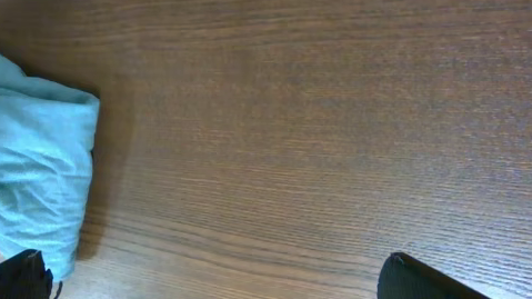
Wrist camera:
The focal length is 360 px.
the cloth @ (14, 121) left/right of gripper ... Left.
